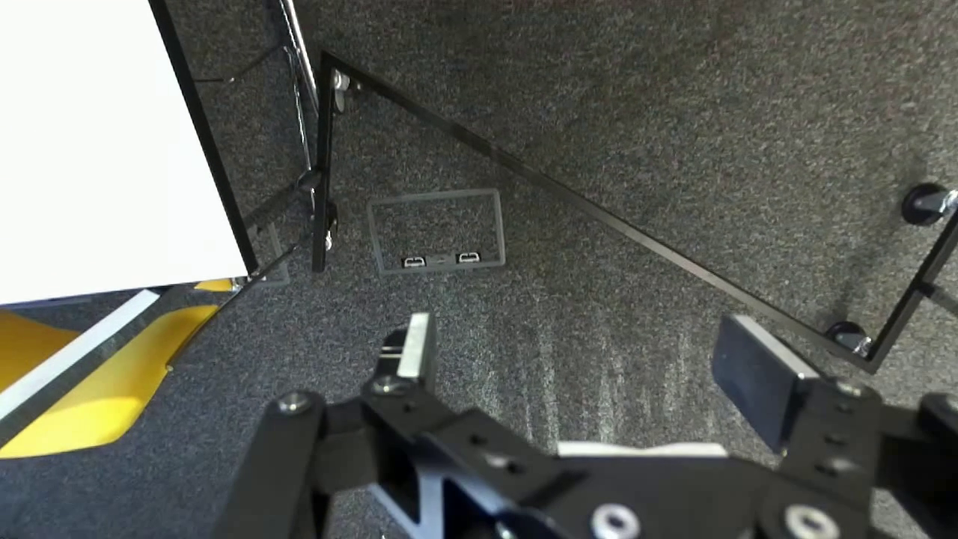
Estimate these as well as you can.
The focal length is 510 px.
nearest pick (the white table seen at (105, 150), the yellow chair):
white table
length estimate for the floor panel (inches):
13.8
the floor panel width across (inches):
8.6
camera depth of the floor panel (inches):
52.5
